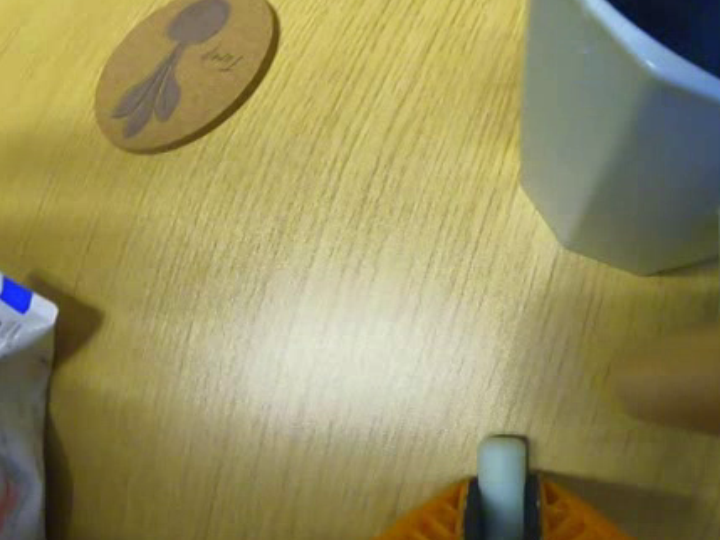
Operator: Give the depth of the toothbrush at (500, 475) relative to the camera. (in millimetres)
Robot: Roughly 120 millimeters from the viewpoint.
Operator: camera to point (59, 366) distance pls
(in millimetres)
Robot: Close to 171 millimeters.
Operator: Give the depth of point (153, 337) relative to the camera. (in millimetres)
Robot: I'd say 162 millimeters.
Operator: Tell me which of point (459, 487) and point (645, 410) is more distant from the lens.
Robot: point (459, 487)
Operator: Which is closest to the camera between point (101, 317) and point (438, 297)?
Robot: Point (438, 297) is closer.
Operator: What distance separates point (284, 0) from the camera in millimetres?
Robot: Roughly 181 millimeters.
